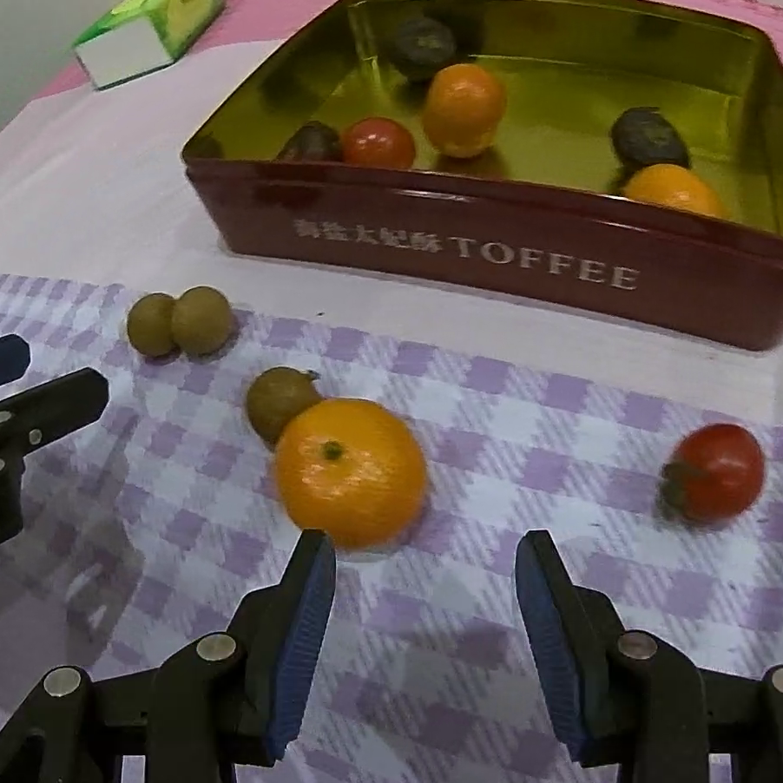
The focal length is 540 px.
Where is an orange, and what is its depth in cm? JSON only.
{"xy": [347, 462], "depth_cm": 13.0}
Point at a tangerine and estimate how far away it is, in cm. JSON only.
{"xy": [666, 184], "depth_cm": 15.7}
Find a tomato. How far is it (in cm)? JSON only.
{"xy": [713, 474], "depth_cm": 12.3}
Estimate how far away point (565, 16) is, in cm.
22.4
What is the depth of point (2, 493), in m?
0.098
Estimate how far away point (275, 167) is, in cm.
16.2
